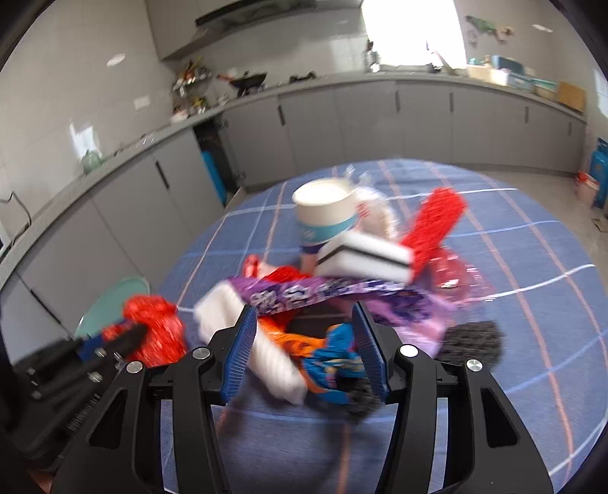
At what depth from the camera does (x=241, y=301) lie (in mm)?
170

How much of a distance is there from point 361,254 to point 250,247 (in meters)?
0.180

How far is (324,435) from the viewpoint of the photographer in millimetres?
120

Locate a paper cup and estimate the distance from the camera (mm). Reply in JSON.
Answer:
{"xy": [326, 216], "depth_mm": 182}

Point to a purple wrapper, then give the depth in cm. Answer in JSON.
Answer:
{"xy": [326, 296], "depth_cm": 15.7}

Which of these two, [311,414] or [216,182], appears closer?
[311,414]

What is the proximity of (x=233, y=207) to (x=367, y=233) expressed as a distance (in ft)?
5.199

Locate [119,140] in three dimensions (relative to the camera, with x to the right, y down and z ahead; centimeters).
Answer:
(-122.8, -73.8, 110.8)

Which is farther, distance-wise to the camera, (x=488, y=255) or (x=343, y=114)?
(x=343, y=114)

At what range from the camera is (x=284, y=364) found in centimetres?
13.1

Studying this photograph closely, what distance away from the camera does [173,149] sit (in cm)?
99.8

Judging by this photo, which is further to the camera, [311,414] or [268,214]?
[268,214]

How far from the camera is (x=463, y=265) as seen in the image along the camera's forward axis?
0.507ft

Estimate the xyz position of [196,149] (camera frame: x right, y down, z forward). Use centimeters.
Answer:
(-61.5, -58.5, 119.5)

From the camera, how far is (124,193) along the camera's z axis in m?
0.717

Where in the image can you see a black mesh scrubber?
(471, 338)

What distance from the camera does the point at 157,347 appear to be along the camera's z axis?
13.4 centimetres

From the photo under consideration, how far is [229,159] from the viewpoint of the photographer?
1702mm

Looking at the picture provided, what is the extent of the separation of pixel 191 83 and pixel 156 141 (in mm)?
1281

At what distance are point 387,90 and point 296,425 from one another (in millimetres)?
1710

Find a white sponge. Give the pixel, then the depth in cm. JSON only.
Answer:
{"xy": [364, 254], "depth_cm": 14.4}
